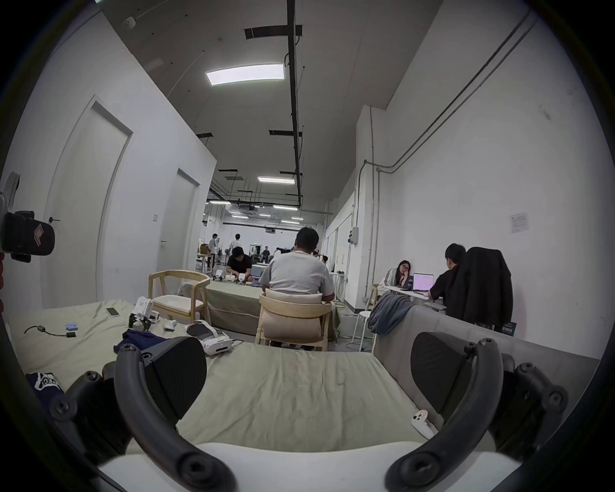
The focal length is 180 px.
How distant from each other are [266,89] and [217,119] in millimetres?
2225

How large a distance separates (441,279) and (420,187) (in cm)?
205.3

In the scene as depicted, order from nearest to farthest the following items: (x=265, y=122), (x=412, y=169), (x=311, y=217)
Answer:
(x=412, y=169) → (x=265, y=122) → (x=311, y=217)

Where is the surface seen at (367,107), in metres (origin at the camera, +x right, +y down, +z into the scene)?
(1.681, -3.899, 3.961)

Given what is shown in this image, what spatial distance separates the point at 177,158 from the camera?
238.4 centimetres

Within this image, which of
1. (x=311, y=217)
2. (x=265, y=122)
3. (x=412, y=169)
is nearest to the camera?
(x=412, y=169)

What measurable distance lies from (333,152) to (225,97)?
14.519 feet

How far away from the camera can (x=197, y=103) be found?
3.771m

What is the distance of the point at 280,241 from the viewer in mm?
7487

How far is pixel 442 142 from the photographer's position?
191.7cm

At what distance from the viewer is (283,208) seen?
25.804ft

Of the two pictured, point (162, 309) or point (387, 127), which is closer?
point (162, 309)

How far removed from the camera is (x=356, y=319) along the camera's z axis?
10.335ft

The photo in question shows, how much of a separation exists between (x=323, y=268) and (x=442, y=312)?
0.998 m

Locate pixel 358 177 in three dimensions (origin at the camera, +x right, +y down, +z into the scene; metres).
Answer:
(1.311, -1.763, 4.332)

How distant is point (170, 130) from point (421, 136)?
13.904 feet

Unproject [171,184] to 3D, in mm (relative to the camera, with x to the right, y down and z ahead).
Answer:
(-2296, -1055, 2396)

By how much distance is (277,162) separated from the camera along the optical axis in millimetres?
7663

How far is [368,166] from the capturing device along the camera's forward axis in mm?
3813

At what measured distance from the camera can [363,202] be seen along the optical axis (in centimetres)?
382.0

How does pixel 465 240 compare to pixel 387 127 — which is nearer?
pixel 465 240

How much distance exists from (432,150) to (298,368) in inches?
128.42

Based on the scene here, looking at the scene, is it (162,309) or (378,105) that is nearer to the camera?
(162,309)
